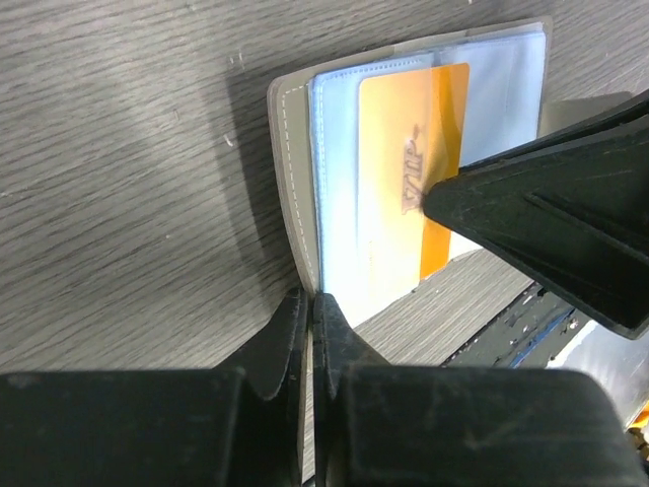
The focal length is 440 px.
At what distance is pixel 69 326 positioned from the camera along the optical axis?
4.68 inches

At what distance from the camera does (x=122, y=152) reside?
0.112m

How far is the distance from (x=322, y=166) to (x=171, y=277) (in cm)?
5.7

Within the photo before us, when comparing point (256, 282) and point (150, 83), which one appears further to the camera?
point (256, 282)

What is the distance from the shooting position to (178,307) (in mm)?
138

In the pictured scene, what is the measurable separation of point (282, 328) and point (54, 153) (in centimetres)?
6.9

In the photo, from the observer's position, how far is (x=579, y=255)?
0.145 metres

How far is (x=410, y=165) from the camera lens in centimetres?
15.9

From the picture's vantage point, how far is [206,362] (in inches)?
6.03

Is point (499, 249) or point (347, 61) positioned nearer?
point (347, 61)

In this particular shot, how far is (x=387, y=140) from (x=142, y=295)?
92mm

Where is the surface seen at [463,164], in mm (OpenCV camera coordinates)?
(57, -32, 180)

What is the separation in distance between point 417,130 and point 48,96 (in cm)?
11.1

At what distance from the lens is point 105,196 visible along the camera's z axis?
113mm

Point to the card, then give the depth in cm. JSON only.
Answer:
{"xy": [403, 132], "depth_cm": 15.1}

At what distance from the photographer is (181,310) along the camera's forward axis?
0.457 ft

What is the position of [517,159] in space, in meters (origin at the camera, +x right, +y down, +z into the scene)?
(0.064, -0.028, 0.145)

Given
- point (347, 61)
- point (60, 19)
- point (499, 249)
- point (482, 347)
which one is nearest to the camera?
point (60, 19)
